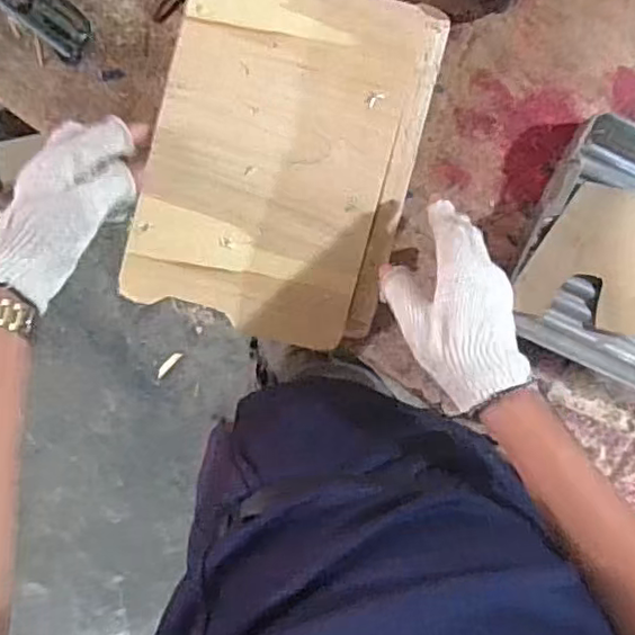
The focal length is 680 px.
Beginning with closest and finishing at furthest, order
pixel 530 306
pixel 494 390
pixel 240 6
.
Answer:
1. pixel 494 390
2. pixel 240 6
3. pixel 530 306

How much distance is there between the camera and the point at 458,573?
0.385m

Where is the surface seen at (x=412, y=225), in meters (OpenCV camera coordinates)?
(0.083, -0.080, 0.582)

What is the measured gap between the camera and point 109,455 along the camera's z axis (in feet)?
4.476

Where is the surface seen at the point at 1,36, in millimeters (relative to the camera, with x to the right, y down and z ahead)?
(-257, -230, 556)

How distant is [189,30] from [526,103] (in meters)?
0.285

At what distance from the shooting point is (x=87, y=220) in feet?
1.561

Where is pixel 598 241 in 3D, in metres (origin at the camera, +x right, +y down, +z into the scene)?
(0.239, -0.065, 0.564)

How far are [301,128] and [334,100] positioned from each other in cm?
3.5

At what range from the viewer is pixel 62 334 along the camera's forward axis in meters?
1.293

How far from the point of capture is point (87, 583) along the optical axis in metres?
1.399

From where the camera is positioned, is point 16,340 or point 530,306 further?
point 530,306

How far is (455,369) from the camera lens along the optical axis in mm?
447

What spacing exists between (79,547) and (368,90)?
3.827 ft

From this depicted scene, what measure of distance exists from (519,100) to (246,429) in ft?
1.152

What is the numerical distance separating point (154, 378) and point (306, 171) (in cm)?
88.8

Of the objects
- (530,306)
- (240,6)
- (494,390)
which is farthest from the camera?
(530,306)

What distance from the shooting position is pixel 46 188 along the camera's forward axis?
0.480 meters

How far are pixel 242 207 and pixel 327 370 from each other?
0.494ft

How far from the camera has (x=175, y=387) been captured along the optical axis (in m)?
1.357

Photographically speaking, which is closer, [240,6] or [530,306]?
[240,6]

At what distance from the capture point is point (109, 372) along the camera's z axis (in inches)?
52.27

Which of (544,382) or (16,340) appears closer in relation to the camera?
(16,340)
